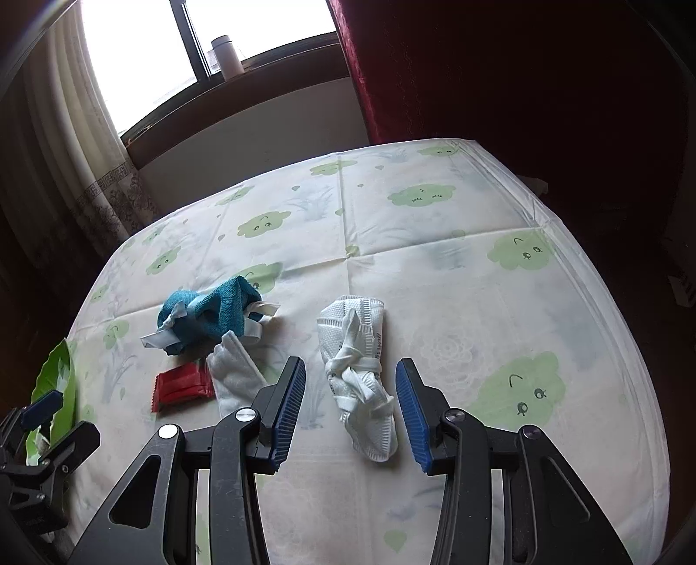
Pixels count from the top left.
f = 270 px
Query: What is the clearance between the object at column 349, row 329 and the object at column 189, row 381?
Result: 87 mm
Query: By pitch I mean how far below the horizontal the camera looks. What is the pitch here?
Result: 47 deg
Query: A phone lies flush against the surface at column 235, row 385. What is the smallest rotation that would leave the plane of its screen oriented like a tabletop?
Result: 39 deg
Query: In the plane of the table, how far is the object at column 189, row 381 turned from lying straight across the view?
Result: 17 deg
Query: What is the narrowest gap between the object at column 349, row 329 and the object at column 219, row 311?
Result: 48 mm
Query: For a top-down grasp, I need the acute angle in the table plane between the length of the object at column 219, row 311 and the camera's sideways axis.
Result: 2 deg
